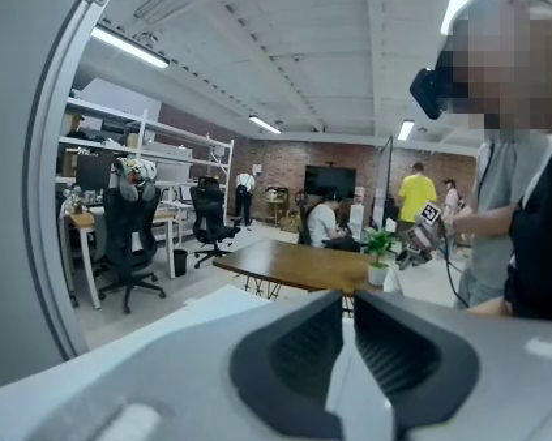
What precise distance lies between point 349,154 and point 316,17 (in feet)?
9.308

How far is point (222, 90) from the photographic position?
3299mm

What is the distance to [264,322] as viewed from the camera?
0.080 metres

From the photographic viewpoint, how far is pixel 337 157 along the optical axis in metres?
3.873

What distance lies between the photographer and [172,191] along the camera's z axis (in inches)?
109.17

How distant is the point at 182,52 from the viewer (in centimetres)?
219.1

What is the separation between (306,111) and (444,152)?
3060mm

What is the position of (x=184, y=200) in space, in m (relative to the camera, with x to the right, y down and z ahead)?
(-1.323, -0.264, 2.878)

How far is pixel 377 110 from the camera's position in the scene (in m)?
2.550

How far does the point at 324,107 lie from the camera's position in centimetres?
322.7

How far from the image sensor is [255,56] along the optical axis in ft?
6.468

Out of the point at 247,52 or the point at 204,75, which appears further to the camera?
the point at 204,75

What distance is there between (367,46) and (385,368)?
2.528 meters

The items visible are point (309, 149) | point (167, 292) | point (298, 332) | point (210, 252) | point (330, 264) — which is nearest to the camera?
point (298, 332)

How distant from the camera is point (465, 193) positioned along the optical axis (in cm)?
283.8

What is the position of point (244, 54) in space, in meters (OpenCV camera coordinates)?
(-0.496, -1.906, 1.909)

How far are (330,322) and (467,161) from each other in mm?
4902

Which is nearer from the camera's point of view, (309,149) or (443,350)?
(443,350)

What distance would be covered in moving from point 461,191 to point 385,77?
2983 mm

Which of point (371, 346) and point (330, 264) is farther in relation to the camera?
point (330, 264)

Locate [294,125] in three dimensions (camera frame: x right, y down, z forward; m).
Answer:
(0.331, -2.123, 4.144)

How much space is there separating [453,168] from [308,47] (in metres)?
3.689

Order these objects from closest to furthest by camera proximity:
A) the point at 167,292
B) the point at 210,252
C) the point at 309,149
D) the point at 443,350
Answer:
1. the point at 443,350
2. the point at 167,292
3. the point at 210,252
4. the point at 309,149
